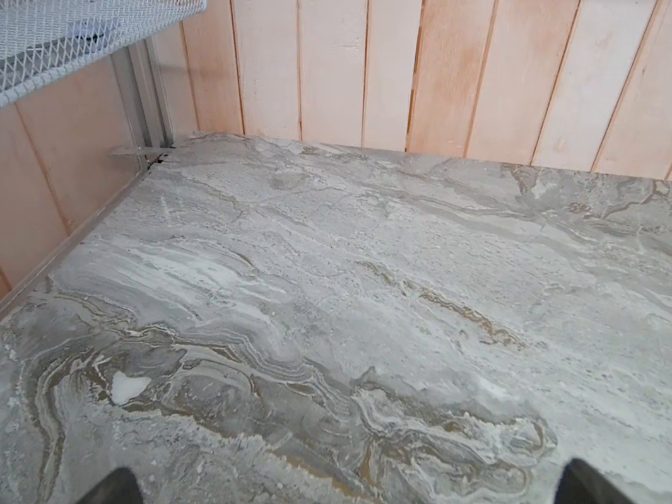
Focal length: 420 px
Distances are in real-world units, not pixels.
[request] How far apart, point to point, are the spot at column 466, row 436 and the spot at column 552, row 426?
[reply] 47 millimetres
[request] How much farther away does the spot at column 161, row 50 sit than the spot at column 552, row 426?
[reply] 237 millimetres
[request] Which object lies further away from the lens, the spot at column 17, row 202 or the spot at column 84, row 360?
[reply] the spot at column 17, row 202
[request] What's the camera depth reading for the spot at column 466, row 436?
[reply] 217 millimetres
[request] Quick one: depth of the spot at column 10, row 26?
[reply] 212 millimetres
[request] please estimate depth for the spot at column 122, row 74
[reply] 442 millimetres
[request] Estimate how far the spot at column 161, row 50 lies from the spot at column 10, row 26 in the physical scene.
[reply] 266 millimetres
